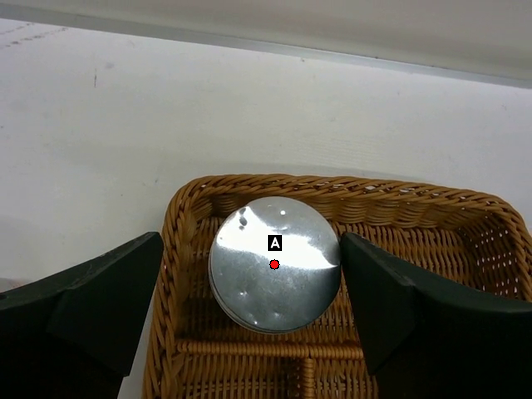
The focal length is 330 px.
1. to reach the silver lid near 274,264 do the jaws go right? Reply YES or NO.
YES.
